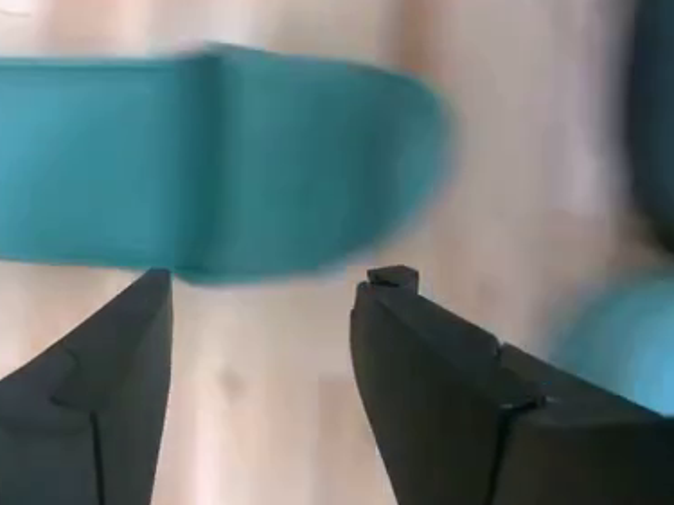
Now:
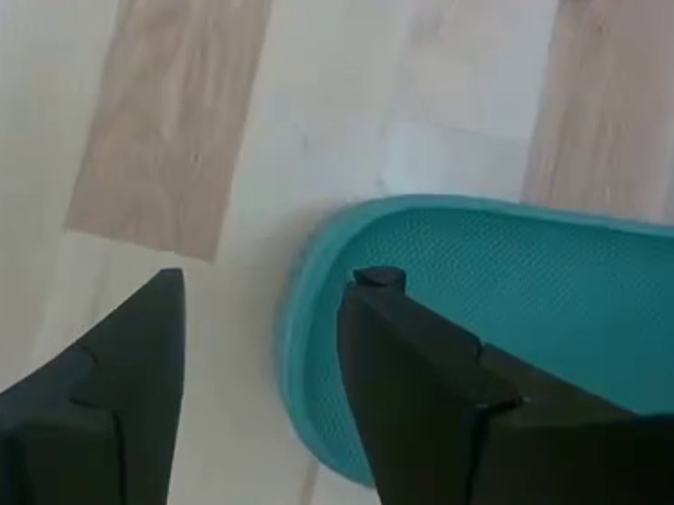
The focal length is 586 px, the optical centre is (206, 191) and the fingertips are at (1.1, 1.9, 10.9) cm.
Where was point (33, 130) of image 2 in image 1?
out of view
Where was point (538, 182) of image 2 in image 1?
[43, 39]
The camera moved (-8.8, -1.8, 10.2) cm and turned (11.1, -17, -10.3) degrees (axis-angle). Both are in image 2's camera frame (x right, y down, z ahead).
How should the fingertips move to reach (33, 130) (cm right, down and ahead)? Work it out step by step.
Match in image 1: out of view, so can't triangulate
Estimated depth ≈ 18.6 cm
Right of the camera = (x − centre x) × depth ÷ focal length = (33 − 206) × 18.6 ÷ 586 = -5.5 cm
Down from the camera = (y − centre y) × depth ÷ focal length = (130 − 191) × 18.6 ÷ 586 = -1.9 cm
Offset = (right, down, depth) − fingertips = (-5.5, -1.9, 18.6) − (1.1, 1.9, 10.9) = (-6.6, -3.8, 7.7) cm
Is that point where the fingertips would close? no
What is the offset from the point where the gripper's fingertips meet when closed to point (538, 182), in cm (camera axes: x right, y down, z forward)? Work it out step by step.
Match in image 1: (43, 39)
Lens distortion: small
With the camera's turn undone = (43, 39) rotated by (-11.1, 17, 10.3) degrees = (241, 149)
Disparity in x = 241 − 538 = -297 px
Pixels from centre = 241 − 206 = 35 px
Depth = (focal length × move right − pixels from centre × move ahead) ÷ disparity = (586 × (-8.8) − 35 × 10.2) ÷ (-297) = (-5156.8 − 357) ÷ (-297) = -5513.8 ÷ (-297) = 18.6 cm
Right of the camera = (x − centre x) × depth ÷ focal length = (538 − 206) × 18.6 ÷ 586 = 10.5 cm
Down from the camera = (y − centre y) × depth ÷ focal length = (182 − 191) × 18.6 ÷ 586 = -0.3 cm
Offset = (right, down, depth) − fingertips = (10.5, -0.3, 18.6) − (1.1, 1.9, 10.9) = (9.4, -2.2, 7.7) cm
Is that point where the fingertips would close? no
